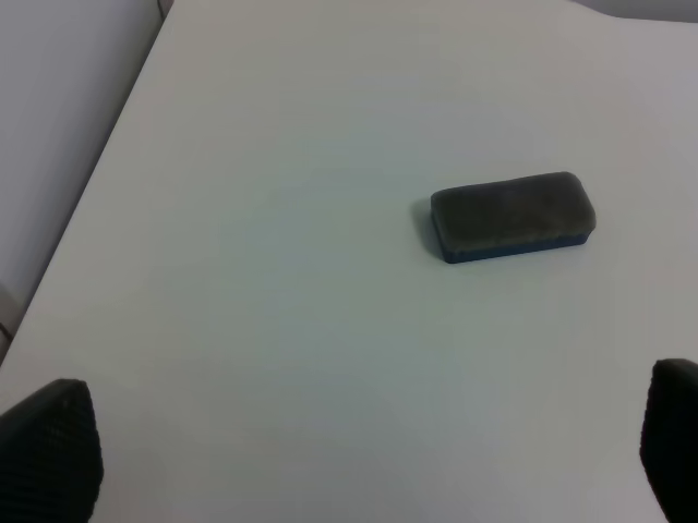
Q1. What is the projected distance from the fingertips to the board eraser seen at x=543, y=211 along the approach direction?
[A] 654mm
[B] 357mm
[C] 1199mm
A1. [B] 357mm

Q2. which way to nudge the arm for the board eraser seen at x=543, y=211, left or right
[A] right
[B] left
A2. [A] right

